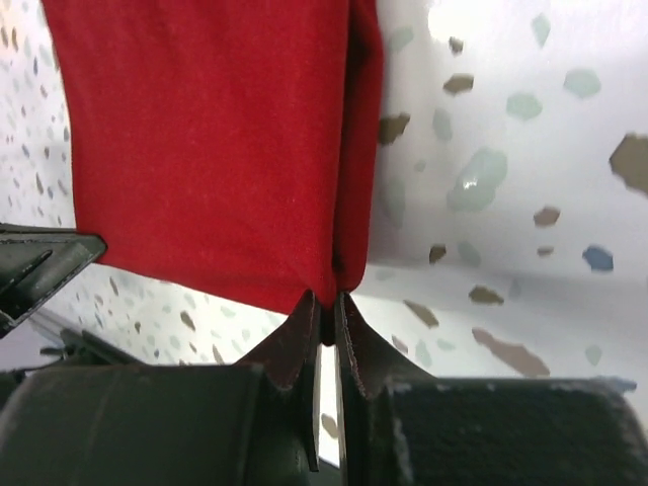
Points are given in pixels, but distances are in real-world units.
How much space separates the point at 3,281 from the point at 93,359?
0.828ft

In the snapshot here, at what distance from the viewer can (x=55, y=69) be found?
1.009 feet

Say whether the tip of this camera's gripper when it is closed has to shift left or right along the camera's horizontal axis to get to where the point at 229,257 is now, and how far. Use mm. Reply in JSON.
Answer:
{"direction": "left", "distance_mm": 55}

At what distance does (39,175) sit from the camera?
0.417 meters

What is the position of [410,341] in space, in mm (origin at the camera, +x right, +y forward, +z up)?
(37, 188, -44)

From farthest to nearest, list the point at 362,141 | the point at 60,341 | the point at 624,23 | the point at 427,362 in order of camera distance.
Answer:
the point at 60,341, the point at 427,362, the point at 362,141, the point at 624,23

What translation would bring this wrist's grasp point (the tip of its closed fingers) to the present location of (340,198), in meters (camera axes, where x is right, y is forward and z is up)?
(0.005, 0.005, 0.037)

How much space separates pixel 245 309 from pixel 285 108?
14.4 cm

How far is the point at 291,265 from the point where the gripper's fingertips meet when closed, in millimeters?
39

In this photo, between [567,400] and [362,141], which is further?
[362,141]

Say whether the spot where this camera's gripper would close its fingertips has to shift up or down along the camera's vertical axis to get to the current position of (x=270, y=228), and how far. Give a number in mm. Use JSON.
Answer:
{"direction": "up", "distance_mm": 28}

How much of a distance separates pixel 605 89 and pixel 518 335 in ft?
0.294

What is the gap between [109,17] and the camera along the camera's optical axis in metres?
0.229

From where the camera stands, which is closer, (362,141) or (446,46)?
(446,46)

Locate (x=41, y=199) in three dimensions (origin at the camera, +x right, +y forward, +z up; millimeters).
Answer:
(-328, 444, 56)

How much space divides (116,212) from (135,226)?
0.073ft

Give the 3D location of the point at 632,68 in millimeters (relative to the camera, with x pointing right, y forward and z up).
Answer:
(81, 106, 49)

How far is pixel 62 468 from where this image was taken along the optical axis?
2.9 centimetres

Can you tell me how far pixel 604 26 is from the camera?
0.349 feet

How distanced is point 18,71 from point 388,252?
0.386m

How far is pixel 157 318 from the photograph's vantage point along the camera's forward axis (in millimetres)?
361

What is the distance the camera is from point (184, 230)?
0.238m

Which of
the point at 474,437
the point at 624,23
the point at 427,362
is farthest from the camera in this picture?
the point at 427,362

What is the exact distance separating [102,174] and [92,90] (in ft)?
0.182

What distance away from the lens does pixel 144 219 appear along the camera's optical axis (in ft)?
0.851

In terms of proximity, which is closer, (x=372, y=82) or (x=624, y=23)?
(x=624, y=23)

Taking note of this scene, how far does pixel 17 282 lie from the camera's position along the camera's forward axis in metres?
0.282
